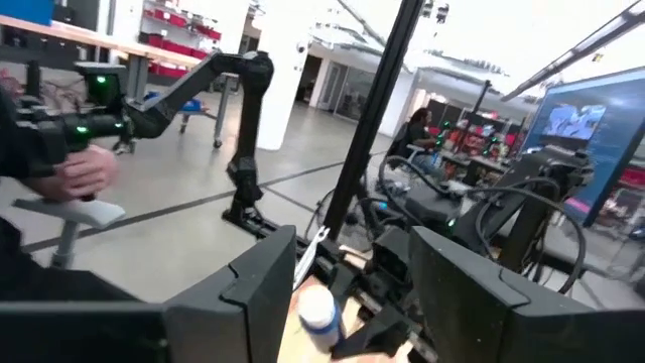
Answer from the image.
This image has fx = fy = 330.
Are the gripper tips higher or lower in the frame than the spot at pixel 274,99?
Lower.
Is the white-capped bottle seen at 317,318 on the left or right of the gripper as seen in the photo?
Left.
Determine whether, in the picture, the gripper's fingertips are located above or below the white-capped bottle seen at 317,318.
Above.
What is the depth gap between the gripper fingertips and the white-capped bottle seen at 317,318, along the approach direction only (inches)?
3.8 inches.
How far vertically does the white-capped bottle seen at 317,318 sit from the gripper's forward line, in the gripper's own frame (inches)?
Down: 4.8 inches.
